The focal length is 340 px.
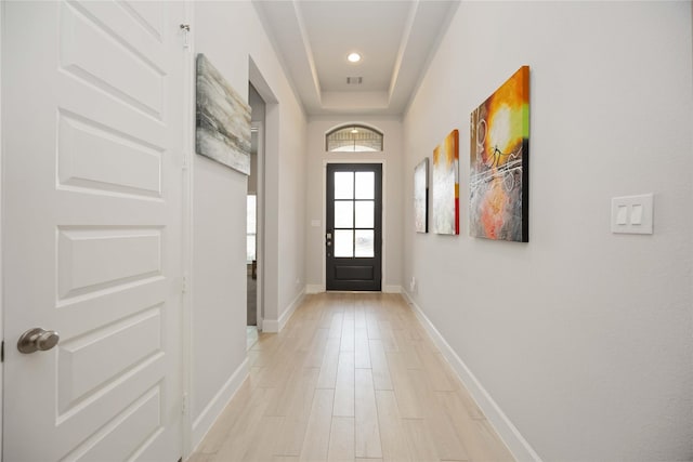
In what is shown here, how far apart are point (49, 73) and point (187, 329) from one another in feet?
3.80

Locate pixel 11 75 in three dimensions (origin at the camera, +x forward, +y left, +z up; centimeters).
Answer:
(83, 83, 39)

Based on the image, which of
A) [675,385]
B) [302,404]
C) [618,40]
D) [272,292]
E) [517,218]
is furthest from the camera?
[272,292]

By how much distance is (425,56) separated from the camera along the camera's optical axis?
3650 millimetres

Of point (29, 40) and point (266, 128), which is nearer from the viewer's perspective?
point (29, 40)

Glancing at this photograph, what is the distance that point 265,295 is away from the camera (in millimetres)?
3621

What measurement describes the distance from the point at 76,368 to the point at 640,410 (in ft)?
5.38

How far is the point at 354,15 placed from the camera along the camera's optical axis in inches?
130

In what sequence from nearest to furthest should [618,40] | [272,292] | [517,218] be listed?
[618,40], [517,218], [272,292]

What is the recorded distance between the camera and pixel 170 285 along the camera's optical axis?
1.51m

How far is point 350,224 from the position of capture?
18.4 feet

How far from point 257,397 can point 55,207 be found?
171cm

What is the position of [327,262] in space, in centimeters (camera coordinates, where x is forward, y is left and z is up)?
(561, 32, -52)

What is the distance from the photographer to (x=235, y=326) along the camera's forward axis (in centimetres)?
231

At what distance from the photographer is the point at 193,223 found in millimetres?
1677

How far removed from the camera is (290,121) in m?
4.32

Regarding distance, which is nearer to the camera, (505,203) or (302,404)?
(505,203)

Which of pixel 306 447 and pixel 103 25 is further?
pixel 306 447

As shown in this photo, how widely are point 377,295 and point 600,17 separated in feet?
15.1

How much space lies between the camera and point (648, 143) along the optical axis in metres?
0.91

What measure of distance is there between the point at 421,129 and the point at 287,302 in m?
2.68

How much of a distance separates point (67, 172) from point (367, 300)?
4.40 metres

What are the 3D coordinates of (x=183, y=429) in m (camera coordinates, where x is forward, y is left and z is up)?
(1.60, 0.78, -0.94)
